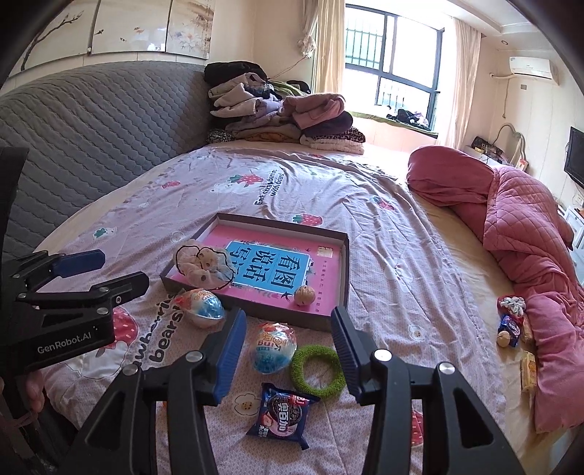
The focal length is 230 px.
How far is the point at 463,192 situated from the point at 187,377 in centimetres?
91.5

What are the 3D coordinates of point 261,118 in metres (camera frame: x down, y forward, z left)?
(-0.835, 1.180, 0.171)

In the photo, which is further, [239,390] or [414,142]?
[414,142]

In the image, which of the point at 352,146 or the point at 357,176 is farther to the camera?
the point at 352,146

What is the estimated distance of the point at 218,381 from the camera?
71mm

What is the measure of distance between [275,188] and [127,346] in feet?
1.887

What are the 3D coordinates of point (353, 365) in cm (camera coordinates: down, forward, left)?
(4.3, 7.8, -2.5)

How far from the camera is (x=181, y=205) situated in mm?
565

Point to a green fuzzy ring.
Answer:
(318,369)

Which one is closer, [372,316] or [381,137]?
[372,316]

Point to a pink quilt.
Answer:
(529,234)

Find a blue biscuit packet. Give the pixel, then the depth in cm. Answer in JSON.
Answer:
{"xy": [283, 414], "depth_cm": 19.8}

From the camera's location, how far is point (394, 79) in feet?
7.476

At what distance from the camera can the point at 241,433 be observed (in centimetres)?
19.0

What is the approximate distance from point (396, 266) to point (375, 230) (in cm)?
13.6

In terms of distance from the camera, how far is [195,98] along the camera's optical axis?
1040 millimetres

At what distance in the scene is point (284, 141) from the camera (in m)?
1.234

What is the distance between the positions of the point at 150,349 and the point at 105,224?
0.434 meters

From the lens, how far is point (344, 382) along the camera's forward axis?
0.232m

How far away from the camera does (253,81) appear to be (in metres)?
1.128
